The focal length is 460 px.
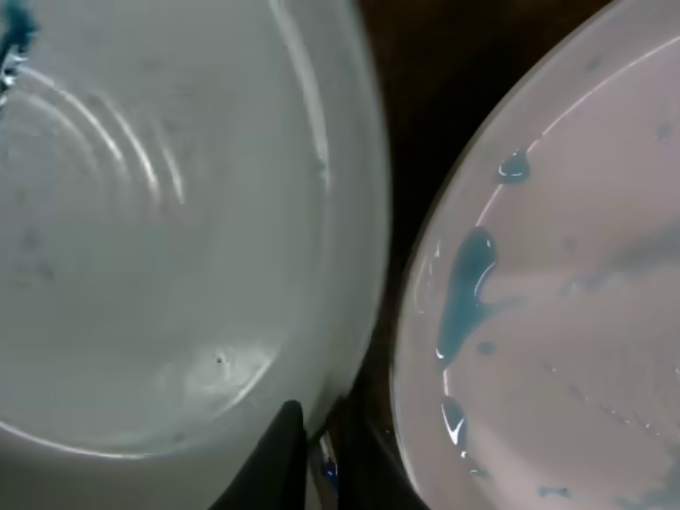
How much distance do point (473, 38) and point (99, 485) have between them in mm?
181

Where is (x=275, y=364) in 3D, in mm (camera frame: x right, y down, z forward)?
(-19, 33, 137)

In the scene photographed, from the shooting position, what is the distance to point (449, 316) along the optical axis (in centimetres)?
12.1

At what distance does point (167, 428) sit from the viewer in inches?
5.73

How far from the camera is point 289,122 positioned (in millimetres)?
123

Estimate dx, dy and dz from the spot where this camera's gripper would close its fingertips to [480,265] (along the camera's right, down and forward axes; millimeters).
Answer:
(39, -32, 22)

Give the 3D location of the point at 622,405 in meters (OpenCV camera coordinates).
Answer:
(0.073, 0.039, 0.121)

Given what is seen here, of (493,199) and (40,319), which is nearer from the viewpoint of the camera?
(493,199)

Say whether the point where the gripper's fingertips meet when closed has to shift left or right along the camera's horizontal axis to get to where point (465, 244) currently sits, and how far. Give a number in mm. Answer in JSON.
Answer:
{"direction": "right", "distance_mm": 35}

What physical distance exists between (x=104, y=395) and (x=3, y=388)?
0.038 metres

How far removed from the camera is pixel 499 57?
0.366 feet

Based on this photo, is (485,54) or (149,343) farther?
(149,343)

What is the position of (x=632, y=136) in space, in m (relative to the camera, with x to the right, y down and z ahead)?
(0.066, -0.027, 0.106)

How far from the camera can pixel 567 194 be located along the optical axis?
0.110 meters

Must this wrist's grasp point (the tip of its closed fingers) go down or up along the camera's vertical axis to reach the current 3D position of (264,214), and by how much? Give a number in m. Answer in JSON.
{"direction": "up", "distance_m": 0.046}

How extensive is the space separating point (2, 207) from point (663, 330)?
0.184 meters

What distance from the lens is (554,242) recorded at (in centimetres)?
11.3

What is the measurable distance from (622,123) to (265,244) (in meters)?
0.093

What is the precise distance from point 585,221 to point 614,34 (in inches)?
1.63

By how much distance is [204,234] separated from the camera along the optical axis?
0.131 meters

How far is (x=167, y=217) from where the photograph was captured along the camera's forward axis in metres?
0.130

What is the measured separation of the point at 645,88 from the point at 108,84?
13.2cm

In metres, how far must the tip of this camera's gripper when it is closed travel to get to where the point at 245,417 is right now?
0.053

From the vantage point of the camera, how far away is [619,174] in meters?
0.108
